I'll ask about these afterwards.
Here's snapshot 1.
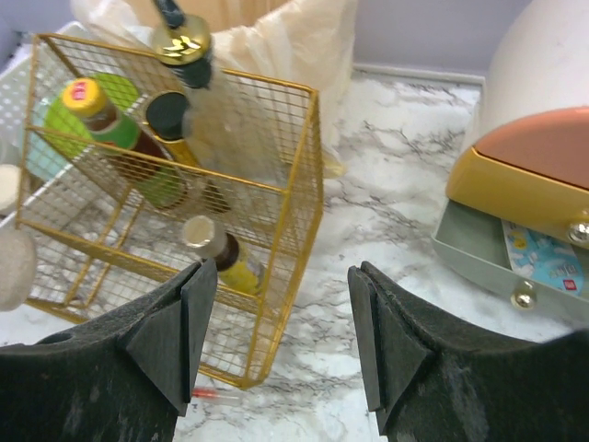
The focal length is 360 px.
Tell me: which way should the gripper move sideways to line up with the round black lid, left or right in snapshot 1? Left.
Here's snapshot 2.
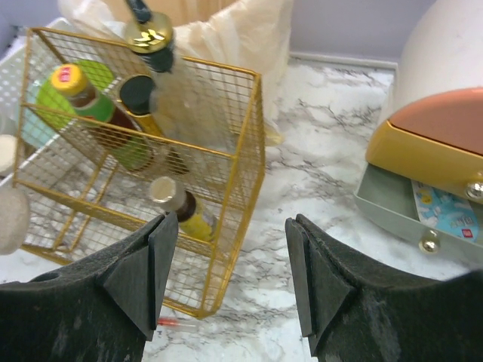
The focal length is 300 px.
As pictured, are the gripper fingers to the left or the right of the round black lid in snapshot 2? Right.
